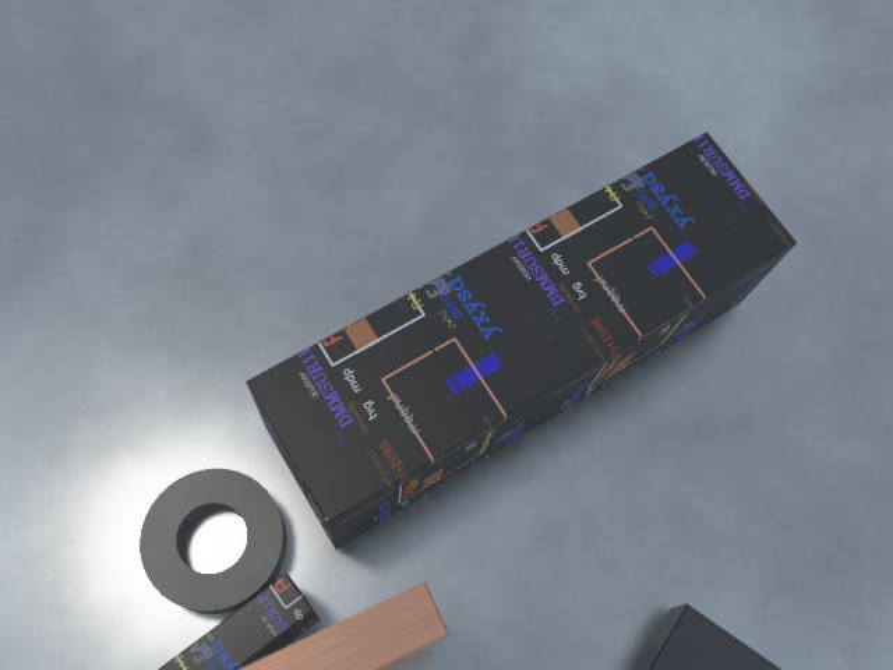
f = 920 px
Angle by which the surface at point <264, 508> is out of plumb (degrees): 90°
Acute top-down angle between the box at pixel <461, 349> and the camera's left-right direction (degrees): 32°
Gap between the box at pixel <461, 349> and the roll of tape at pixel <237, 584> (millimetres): 14 millimeters
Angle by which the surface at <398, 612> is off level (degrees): 0°
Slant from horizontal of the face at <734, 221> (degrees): 0°
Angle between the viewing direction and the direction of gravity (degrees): 21°
